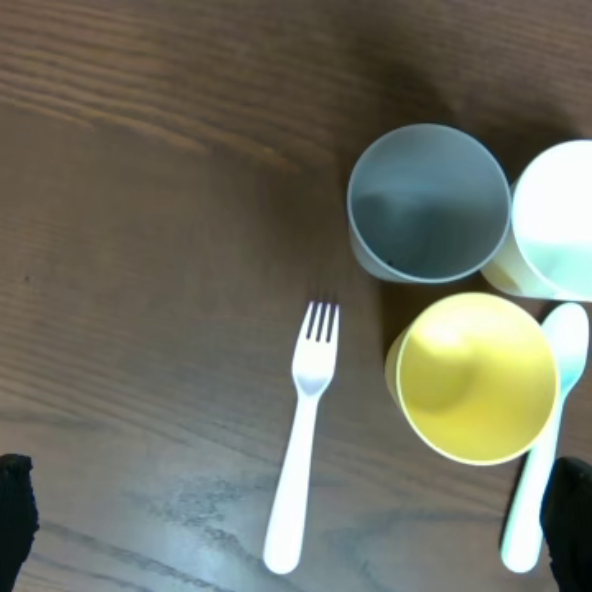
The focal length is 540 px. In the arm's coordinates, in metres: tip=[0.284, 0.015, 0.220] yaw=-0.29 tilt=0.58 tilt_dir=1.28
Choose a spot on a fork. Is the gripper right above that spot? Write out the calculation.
Fork: pixel (303, 434)
Going straight down, the gripper lands at: (278, 398)
Gap right in the picture ≈ 0.016 m
Gap up in the picture ≈ -0.021 m
Picture right, in the arm's axes = (cos(yaw), sin(yaw)) = (cos(-0.29), sin(-0.29)) = (0.958, -0.286)
Picture up, in the arm's axes = (-sin(yaw), cos(yaw)) = (0.286, 0.958)
Move = gap right × picture right + gap up × picture up = 0.016 × (0.958, -0.286) + (-0.021) × (0.286, 0.958) = (0.009, -0.025) m
Goal = tip + move = (0.284, 0.015) + (0.009, -0.025) = (0.293, -0.010) m
Length of the move = √(0.009² + (-0.025)²) = 0.027 m
Lined up (within 0.02 m)? 0.027 ≥ 0.02, so no
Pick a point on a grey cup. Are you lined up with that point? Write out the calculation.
Grey cup: pixel (426, 204)
Going straight down, the gripper lands at: (278, 398)
Gap right in the picture ≈ 0.088 m
Gap up in the picture ≈ 0.117 m
Picture right, in the arm's axes = (cos(yaw), sin(yaw)) = (cos(-0.29), sin(-0.29)) = (0.958, -0.286)
Picture up, in the arm's axes = (-sin(yaw), cos(yaw)) = (0.286, 0.958)
Move = gap right × picture right + gap up × picture up = 0.088 × (0.958, -0.286) + 0.117 × (0.286, 0.958) = (0.118, 0.087) m
Goal = tip + move = (0.284, 0.015) + (0.118, 0.087) = (0.402, 0.102) m
Length of the move = √(0.118² + 0.087²) = 0.147 m
Lined up (within 0.02 m)? 0.147 ≥ 0.02, so no
